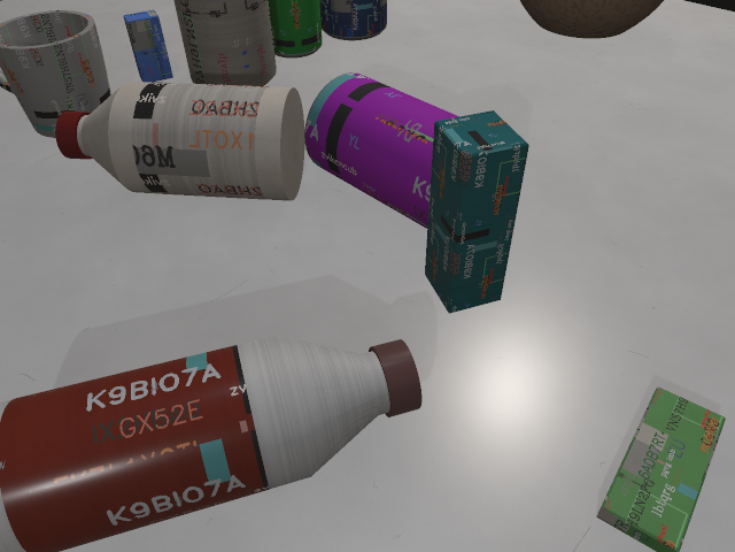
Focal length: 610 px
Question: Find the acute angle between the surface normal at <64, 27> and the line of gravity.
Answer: About 87 deg.

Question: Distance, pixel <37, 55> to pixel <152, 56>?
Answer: About 117 mm.

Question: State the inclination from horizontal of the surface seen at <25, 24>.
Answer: About 87 deg.

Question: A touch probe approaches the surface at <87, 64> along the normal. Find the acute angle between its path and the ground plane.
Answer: About 4 deg.

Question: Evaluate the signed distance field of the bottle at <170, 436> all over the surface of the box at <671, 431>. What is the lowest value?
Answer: About 78 mm.

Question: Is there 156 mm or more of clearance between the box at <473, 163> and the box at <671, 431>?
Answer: No.

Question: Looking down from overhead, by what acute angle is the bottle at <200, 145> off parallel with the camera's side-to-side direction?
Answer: About 6 deg.

